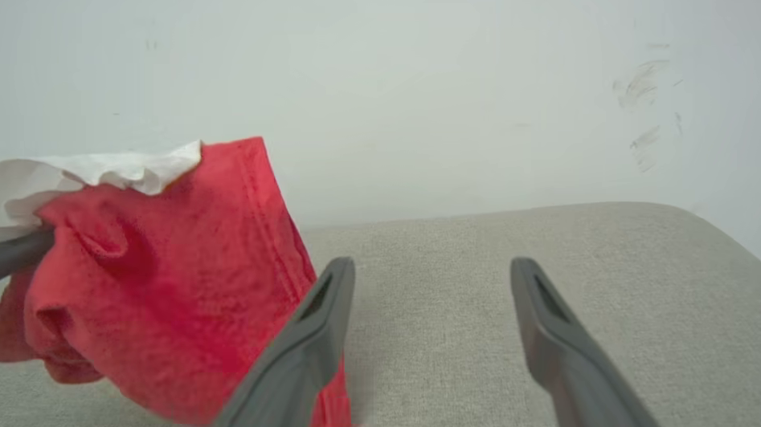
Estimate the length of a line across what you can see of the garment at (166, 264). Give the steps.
Real size ≈ 16.1 cm
Endpoints: (69, 383), (263, 147)
Size in the image = √((263 − 69)² + (383 − 147)²) = 306 px
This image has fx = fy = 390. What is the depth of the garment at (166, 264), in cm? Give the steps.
Distance = focal length × real size ÷ size in the image = 390 × 16.1 ÷ 306 = 20.5 cm
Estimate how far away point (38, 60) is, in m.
0.583
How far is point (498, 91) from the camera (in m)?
0.605
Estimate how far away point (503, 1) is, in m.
0.546
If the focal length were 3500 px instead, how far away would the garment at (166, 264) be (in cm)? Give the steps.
Distance = focal length × real size ÷ size in the image = 3500 × 16.1 ÷ 306 = 184.2 cm
